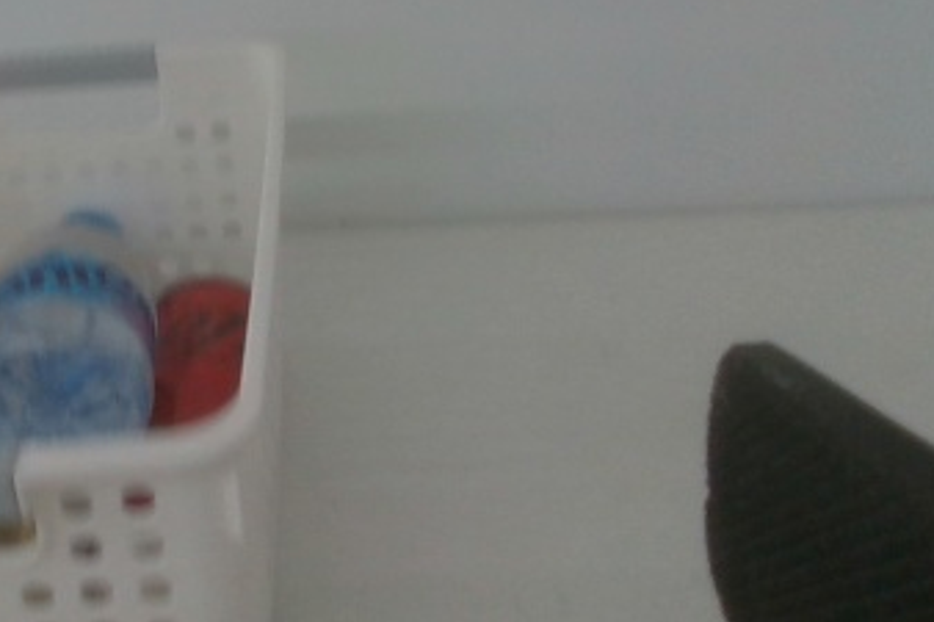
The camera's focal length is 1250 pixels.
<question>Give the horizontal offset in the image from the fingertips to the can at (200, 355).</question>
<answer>Probably 0.037 metres to the left.</answer>
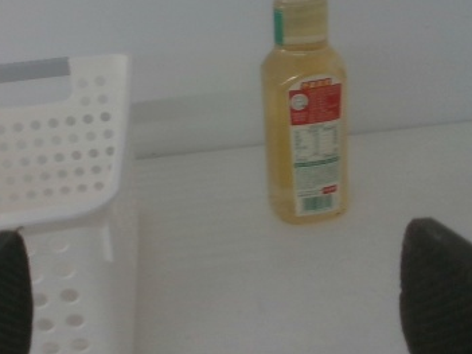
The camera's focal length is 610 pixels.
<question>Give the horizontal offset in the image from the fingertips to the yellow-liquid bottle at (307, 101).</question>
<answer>Probably 0.078 metres to the right.</answer>
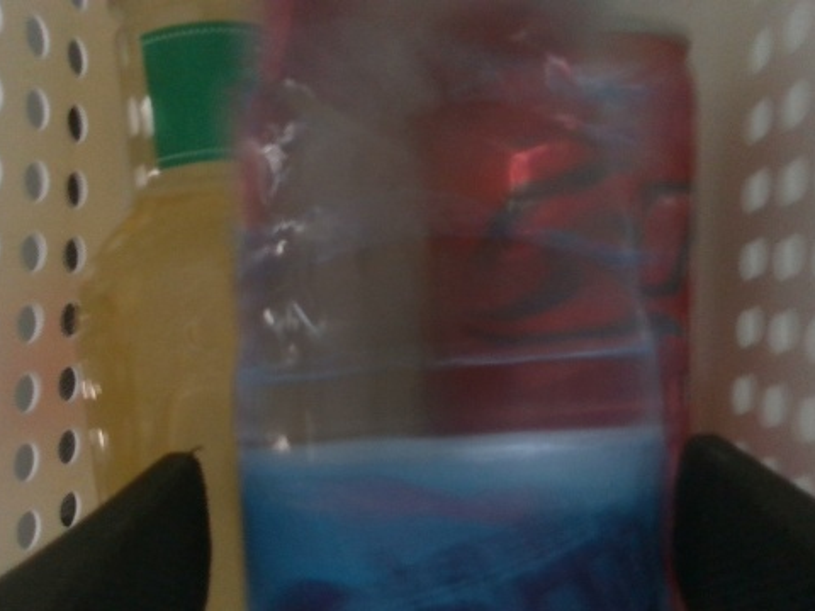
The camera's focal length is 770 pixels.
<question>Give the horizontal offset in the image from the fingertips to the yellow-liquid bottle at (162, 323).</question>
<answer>Probably 0.060 metres to the left.</answer>
